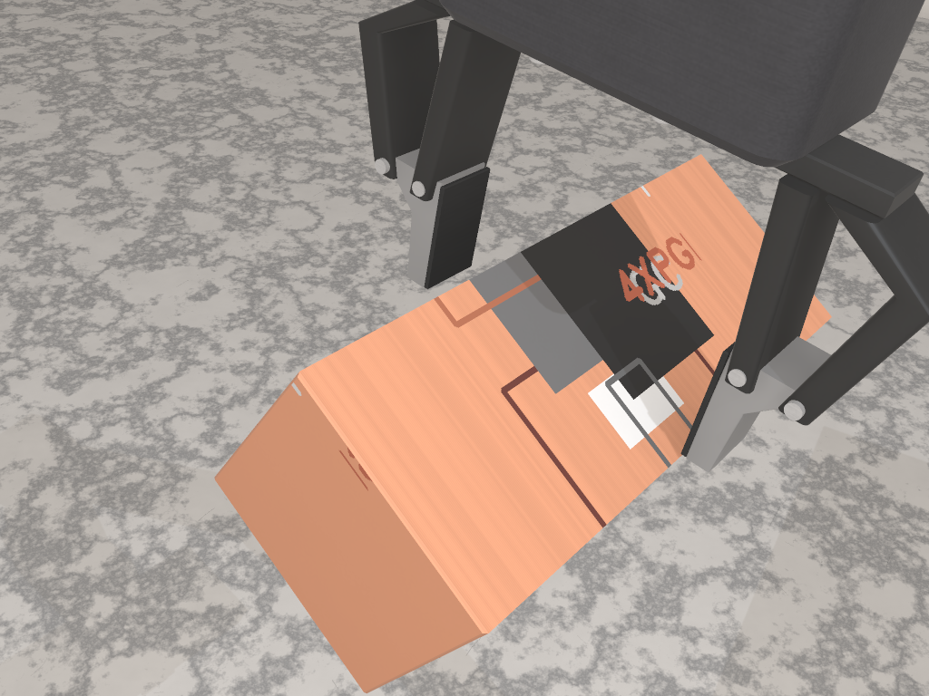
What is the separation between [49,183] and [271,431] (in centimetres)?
194.4

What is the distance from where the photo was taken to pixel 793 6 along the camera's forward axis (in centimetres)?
18.0

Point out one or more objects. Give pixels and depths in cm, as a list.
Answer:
- box [497,424]: 23.9 cm

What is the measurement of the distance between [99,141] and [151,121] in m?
0.139

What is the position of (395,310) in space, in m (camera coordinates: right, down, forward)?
(-0.117, -0.064, 1.683)

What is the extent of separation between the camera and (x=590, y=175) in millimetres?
2121

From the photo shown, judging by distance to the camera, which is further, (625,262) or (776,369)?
(625,262)

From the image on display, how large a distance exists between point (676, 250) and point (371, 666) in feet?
0.496

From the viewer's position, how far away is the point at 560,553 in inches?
9.05

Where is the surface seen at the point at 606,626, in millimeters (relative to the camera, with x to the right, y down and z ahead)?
(168, 330, 1178)

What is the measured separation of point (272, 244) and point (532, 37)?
166.3 cm

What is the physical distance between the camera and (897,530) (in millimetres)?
1326

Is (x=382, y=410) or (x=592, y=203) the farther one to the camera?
(x=592, y=203)

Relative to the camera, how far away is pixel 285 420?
229 millimetres

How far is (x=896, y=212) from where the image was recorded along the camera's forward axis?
209mm

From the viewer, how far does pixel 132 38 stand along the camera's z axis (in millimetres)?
2639

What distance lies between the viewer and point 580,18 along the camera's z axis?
210 millimetres

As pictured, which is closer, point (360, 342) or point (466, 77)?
point (360, 342)
